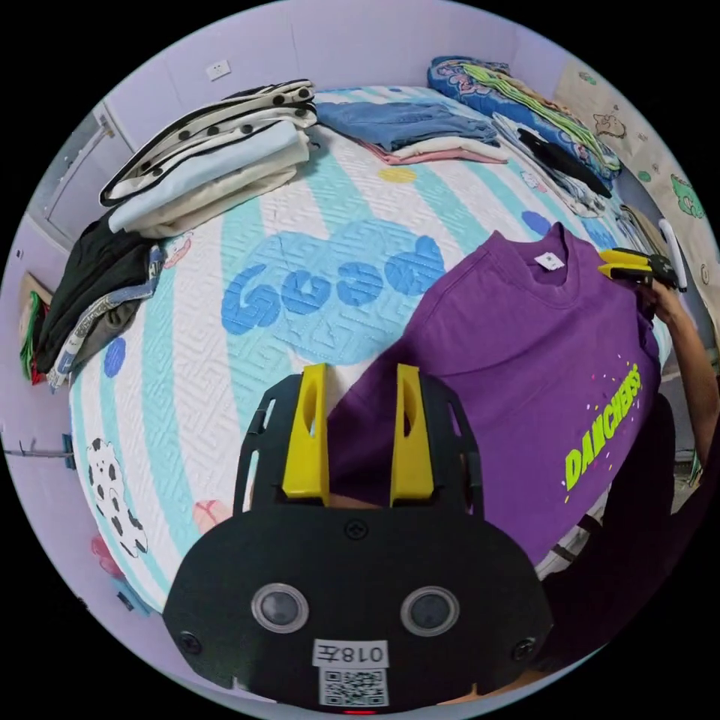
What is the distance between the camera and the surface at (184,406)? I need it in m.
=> ~0.202 meters
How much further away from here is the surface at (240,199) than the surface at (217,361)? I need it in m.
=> ~0.054 meters
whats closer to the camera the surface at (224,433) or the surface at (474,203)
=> the surface at (224,433)
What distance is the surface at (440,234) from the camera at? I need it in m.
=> ~0.261 meters
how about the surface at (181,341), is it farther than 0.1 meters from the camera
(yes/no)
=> yes
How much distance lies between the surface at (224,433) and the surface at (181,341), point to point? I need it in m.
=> ~0.144 meters
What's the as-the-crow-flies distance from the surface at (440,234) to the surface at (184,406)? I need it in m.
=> ~0.418 meters
